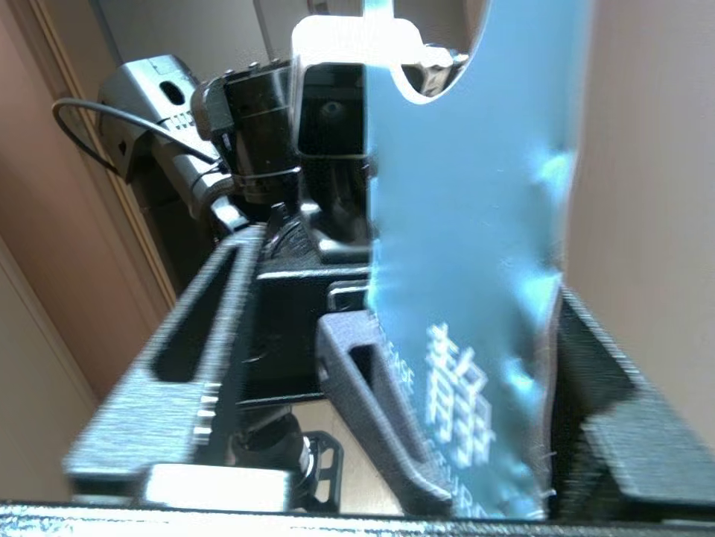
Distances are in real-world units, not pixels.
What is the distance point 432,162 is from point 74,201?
4.503 ft

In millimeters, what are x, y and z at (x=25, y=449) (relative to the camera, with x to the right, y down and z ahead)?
(-872, 474, 1212)

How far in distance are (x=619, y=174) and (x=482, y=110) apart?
522 millimetres

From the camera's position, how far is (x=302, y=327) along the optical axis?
0.168 m

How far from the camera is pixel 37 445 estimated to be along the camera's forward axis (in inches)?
49.10

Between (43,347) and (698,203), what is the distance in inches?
60.00

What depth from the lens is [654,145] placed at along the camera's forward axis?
44.8cm

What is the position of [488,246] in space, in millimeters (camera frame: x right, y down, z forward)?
(21, -4, 79)

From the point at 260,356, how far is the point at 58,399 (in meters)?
1.476

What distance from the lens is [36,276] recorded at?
51.69 inches

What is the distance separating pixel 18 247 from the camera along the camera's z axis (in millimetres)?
1278

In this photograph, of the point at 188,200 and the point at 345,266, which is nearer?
the point at 345,266

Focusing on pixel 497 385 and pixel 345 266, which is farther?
pixel 345 266

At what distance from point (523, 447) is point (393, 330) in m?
0.059

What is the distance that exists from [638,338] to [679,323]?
9.0 cm

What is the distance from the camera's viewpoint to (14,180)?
1205 millimetres

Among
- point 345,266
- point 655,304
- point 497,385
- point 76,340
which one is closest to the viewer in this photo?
point 497,385

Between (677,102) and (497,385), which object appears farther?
(677,102)

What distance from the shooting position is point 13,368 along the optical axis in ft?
4.022

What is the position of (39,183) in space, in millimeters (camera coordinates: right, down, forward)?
(-828, -221, 1208)

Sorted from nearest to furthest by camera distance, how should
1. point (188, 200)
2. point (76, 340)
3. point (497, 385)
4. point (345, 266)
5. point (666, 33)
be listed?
point (497, 385)
point (345, 266)
point (188, 200)
point (666, 33)
point (76, 340)

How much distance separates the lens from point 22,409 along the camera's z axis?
122.6 cm

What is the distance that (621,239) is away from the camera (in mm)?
549
